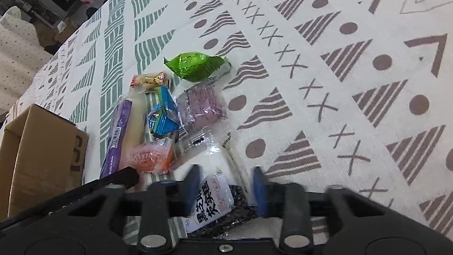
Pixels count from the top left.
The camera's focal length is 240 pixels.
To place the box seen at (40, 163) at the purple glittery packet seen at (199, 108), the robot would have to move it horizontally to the right in the image.
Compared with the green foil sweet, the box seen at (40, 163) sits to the left in the photo.
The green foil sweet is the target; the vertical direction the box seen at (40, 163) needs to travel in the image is up.
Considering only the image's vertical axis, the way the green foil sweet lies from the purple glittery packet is up.
